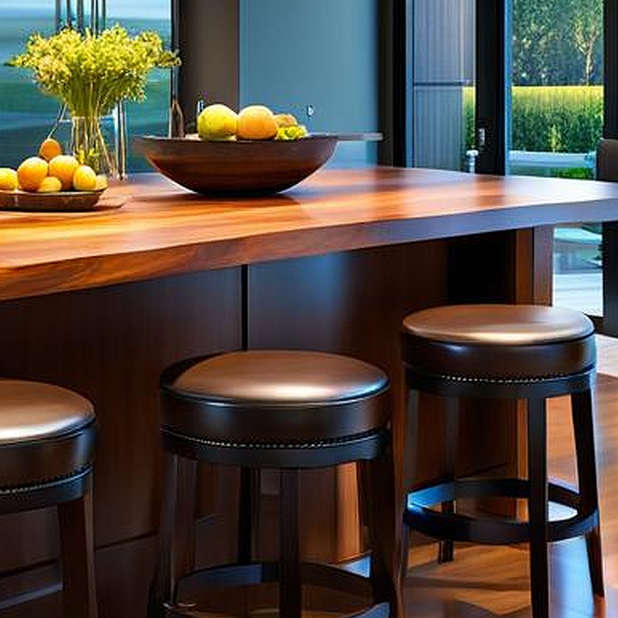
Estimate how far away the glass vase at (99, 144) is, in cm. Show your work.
Edge pixels: (109, 115), (109, 181)
Real size ≈ 15.5 cm
Size in the image = 181 − 115 = 66 px
Focal length ≈ 1560 px
Depth = focal length × real size / size in the image = 1560 × 15.5 / 66 = 366.4 cm
